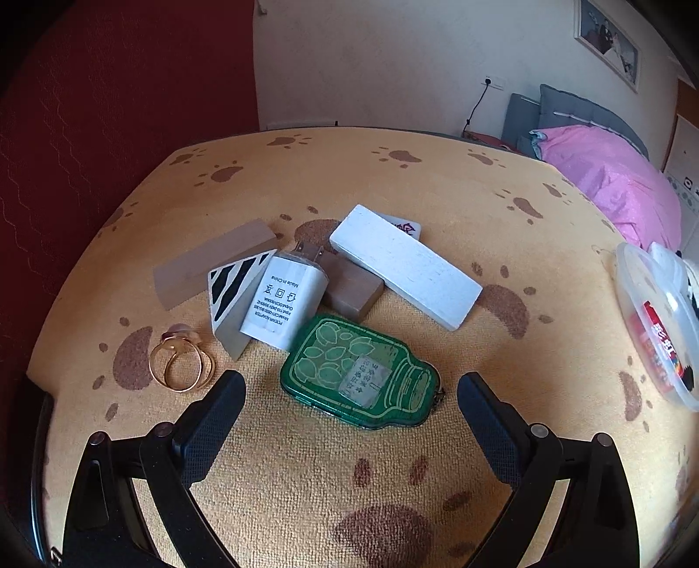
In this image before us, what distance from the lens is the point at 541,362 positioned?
0.13m

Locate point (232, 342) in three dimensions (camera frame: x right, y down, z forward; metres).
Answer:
(-0.057, 0.022, 0.121)

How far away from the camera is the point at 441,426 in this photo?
0.11 meters

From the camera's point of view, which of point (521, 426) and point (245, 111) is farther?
point (245, 111)

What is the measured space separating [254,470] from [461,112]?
1811 mm

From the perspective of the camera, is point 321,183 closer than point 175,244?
No

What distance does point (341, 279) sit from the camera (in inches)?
5.85

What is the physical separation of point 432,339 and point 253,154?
31.6 cm

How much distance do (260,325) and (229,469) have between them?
2.76 inches

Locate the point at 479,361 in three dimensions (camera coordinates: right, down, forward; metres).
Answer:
(0.072, 0.036, 0.134)

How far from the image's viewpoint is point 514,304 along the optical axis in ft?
0.53

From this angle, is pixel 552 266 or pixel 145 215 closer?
pixel 552 266

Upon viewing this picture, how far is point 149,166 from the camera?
0.32 metres

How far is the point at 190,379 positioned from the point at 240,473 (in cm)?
5.6

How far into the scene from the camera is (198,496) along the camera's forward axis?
82 mm

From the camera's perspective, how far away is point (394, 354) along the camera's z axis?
0.12 meters

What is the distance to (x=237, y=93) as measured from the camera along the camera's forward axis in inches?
30.38
